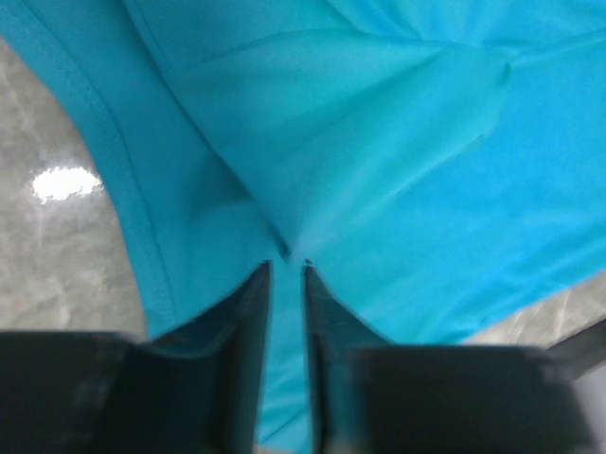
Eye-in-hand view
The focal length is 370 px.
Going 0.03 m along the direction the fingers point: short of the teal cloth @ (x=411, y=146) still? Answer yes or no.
Yes
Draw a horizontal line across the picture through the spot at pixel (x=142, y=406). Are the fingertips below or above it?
Above
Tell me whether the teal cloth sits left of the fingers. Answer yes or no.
No
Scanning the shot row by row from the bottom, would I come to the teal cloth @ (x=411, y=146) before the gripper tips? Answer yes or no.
No
